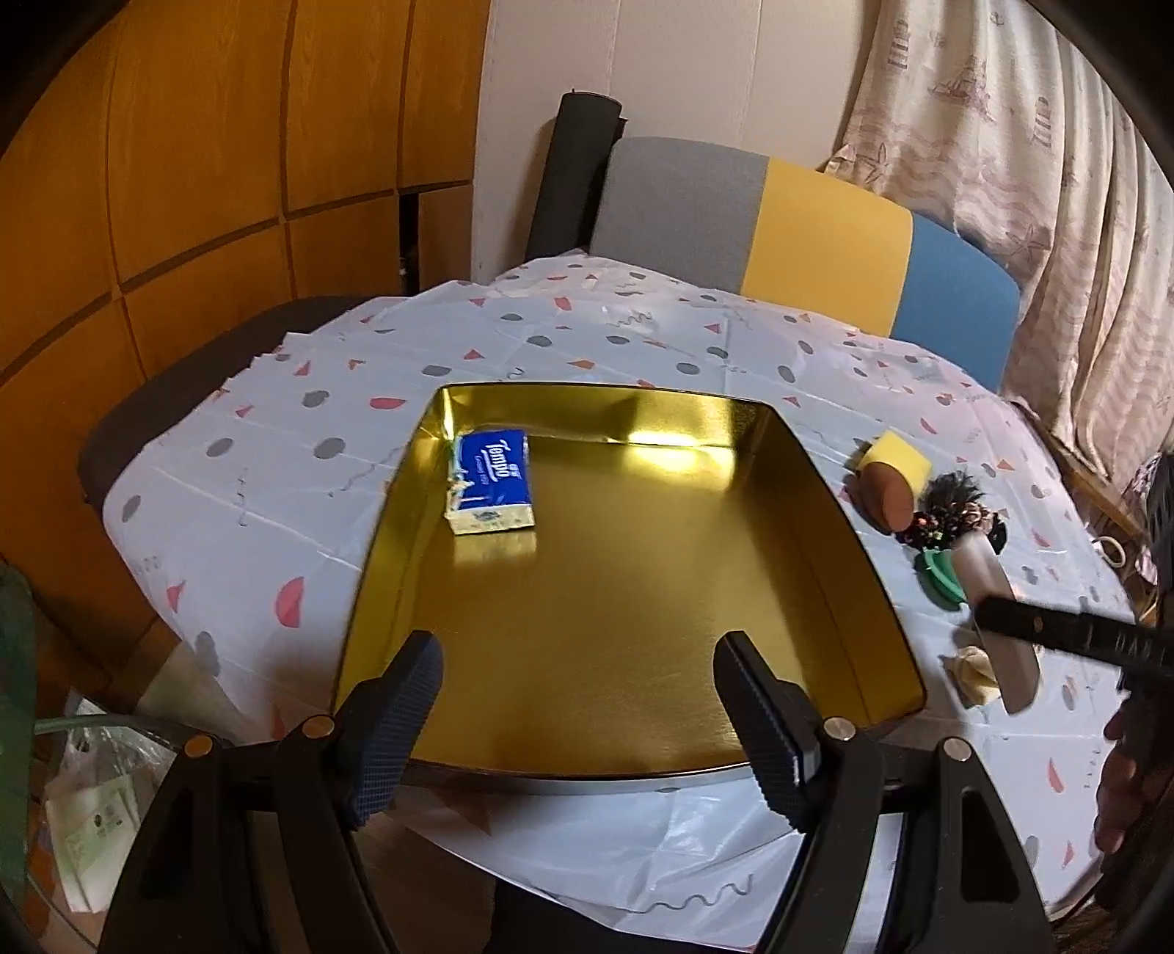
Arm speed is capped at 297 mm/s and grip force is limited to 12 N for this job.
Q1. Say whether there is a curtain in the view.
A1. Yes, a patterned curtain hangs at the upper right.

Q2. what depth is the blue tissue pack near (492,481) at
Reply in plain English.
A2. From the viewpoint of this photo, the blue tissue pack near (492,481) is 281 millimetres away.

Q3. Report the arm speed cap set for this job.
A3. 297 mm/s

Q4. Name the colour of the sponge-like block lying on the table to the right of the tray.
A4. Yellow

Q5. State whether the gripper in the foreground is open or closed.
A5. The gripper in the foreground is open.

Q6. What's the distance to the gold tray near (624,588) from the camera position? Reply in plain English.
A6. In this image, the depth of the gold tray near (624,588) is roughly 269 millimetres.

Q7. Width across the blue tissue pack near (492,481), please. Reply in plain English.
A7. A gripper closing on the blue tissue pack near (492,481) needs an opening of about 51 millimetres.

